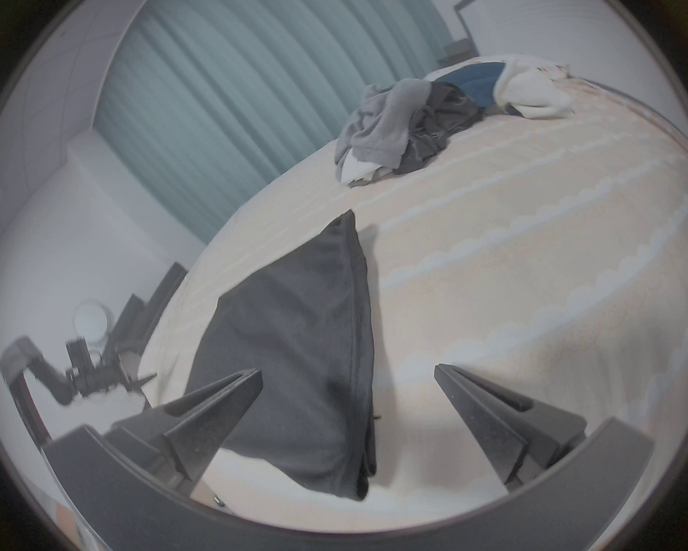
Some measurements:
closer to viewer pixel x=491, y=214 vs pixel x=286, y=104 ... Pixel x=491, y=214
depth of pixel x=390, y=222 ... 20.9 cm
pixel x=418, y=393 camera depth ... 9.6 cm
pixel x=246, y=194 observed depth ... 171.0 cm
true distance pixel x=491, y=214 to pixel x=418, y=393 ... 15.6 cm
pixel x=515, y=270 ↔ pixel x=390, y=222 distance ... 13.6 cm
